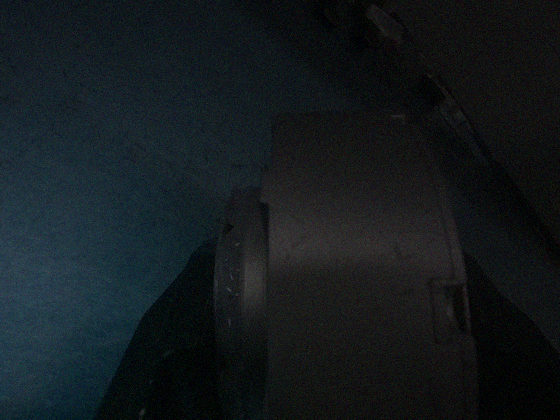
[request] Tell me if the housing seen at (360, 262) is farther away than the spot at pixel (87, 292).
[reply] no
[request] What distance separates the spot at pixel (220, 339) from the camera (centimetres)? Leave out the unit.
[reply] 6.6
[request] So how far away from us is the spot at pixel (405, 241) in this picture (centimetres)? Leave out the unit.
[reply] 6.1
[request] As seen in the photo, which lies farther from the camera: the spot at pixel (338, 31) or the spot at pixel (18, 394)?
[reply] spot at pixel (338, 31)
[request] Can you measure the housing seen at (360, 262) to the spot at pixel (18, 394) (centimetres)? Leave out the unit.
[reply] 7.7
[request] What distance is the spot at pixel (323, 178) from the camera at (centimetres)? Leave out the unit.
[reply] 6.6
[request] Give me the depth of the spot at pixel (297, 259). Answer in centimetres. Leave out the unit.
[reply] 5.9
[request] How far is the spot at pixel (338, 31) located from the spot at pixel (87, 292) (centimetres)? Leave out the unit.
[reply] 45.3
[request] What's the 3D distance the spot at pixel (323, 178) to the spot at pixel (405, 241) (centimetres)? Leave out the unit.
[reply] 1.9
